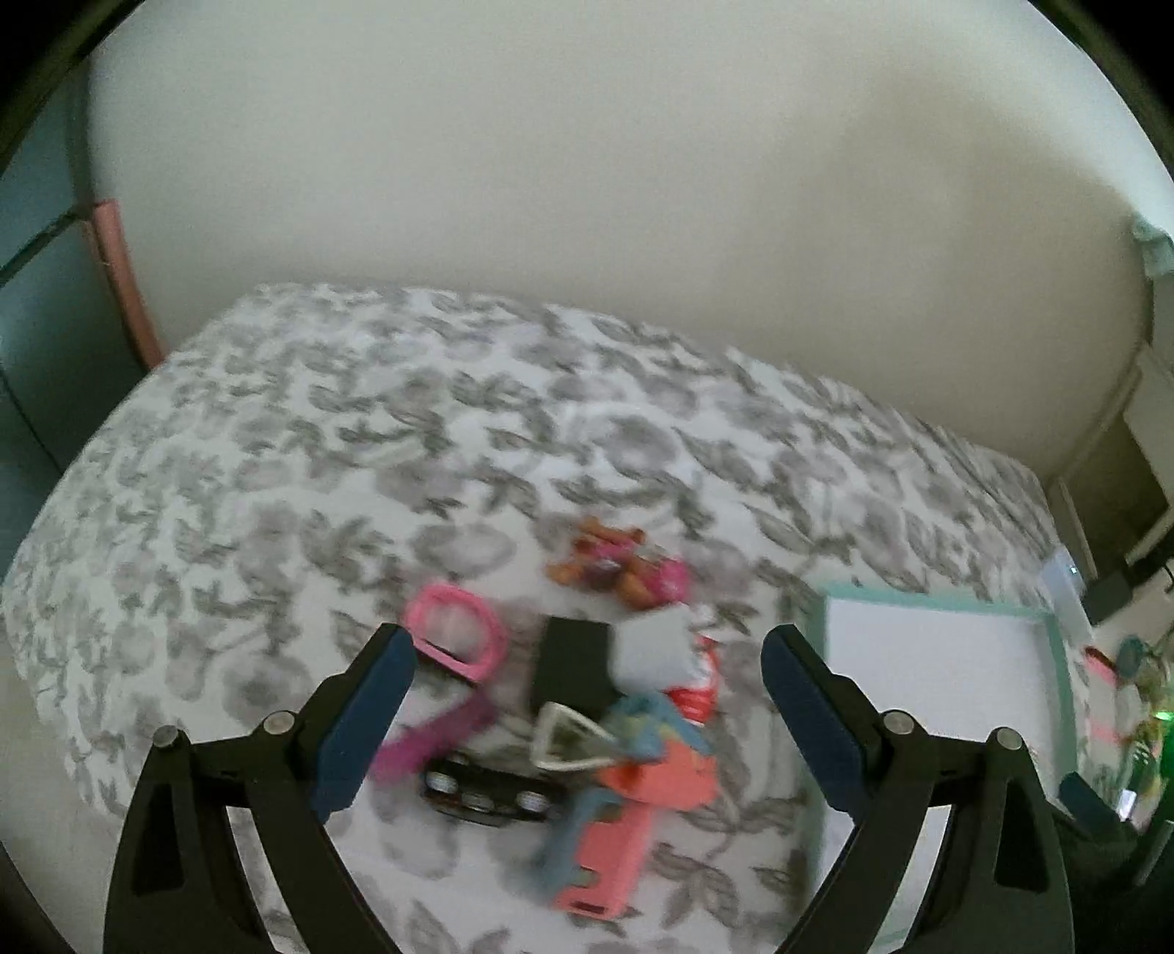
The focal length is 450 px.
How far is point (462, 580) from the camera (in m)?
0.272
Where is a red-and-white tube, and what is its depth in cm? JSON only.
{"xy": [698, 687], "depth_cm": 22.0}
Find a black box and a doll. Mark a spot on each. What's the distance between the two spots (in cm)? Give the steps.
Black box: pixel (573, 665), depth: about 21.8 cm
Doll: pixel (624, 569), depth: about 25.4 cm
Difference in the image plane: about 5.2 cm
Depth difference = 25.4 - 21.8 = 3.6 cm
Total distance = sqrt(difference in the image plane^2 + depth difference^2) = sqrt(5.2^2 + 3.6^2) = 6.3 cm
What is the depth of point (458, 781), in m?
0.173
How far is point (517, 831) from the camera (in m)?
0.184
